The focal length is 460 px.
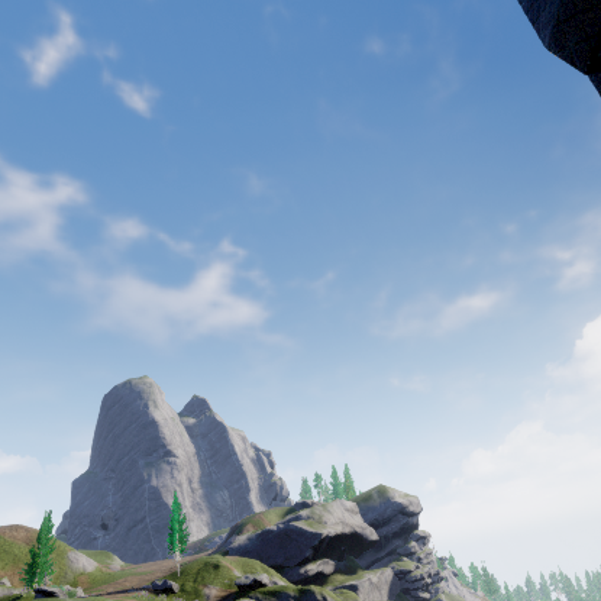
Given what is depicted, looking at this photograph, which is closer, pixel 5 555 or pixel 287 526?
pixel 5 555

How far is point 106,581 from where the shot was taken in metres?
63.7

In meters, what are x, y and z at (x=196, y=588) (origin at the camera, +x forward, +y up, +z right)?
(54.63, -35.10, -12.20)

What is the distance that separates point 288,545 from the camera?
69203 millimetres

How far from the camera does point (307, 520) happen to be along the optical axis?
75199mm

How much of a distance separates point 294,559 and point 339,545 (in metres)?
11.7

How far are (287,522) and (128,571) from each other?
25.3 metres

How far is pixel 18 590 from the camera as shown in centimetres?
4487

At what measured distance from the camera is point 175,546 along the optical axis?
5927cm

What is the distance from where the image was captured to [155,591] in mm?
54585

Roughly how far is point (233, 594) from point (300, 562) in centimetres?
1728

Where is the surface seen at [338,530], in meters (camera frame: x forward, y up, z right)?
(73.40, -38.53, 6.72)

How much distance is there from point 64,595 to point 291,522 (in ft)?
139

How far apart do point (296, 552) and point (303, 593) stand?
751 inches

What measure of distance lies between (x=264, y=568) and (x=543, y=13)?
7049cm

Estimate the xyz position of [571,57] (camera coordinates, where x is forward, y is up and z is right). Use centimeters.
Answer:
(572, 299, 341)

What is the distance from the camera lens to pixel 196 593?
53733 millimetres

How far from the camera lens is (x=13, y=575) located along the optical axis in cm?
5982

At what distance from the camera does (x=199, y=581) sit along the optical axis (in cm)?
5620
